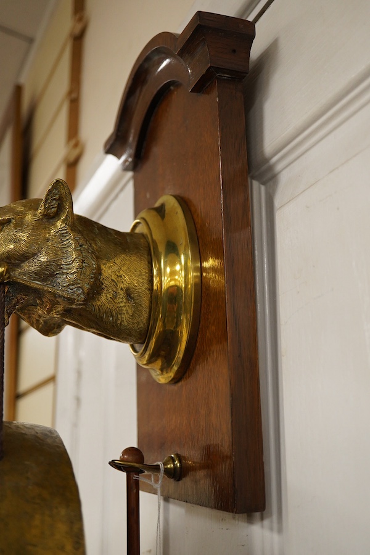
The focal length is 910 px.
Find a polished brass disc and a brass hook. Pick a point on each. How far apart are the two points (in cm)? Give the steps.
Polished brass disc: at (171, 289), depth ≈ 79.8 cm
Brass hook: at (168, 467), depth ≈ 80.7 cm
Gap in the image plane ≈ 15.8 cm
Depth gap = 80.7 − 79.8 = 0.9 cm
Straight-line distance = √(gap in the image plane² + depth gap²) = √(15.8² + 0.9²) = 15.8 cm
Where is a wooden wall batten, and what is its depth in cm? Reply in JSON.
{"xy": [216, 197], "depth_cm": 76.1}
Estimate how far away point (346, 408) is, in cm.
66.7
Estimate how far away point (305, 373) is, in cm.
71.1
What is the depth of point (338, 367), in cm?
67.9
